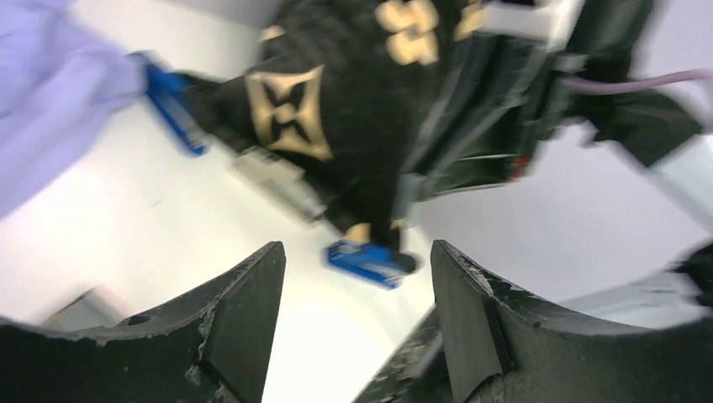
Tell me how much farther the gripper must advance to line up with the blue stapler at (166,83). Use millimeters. Approx. 325 mm.
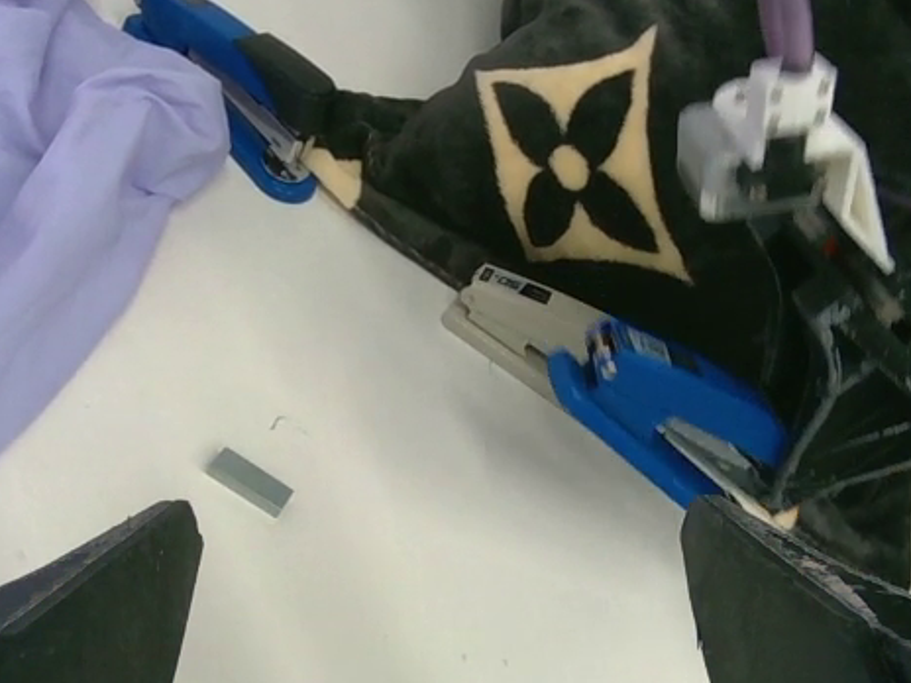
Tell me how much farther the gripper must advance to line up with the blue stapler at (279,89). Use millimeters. Approx. 331 mm.
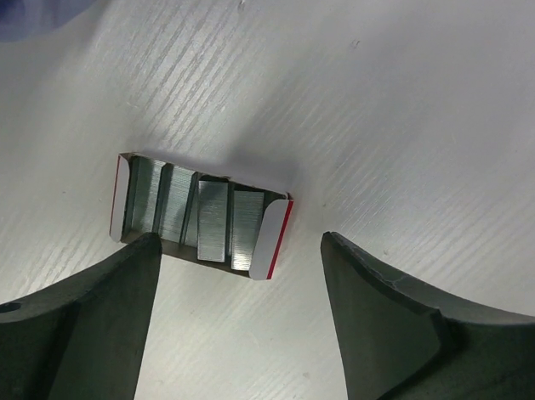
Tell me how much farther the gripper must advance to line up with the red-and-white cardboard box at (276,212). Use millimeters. Approx. 8 mm.
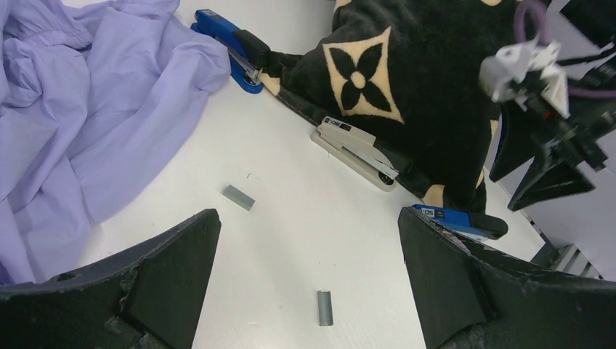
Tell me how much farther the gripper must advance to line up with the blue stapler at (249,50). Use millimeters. Approx. 332 mm.
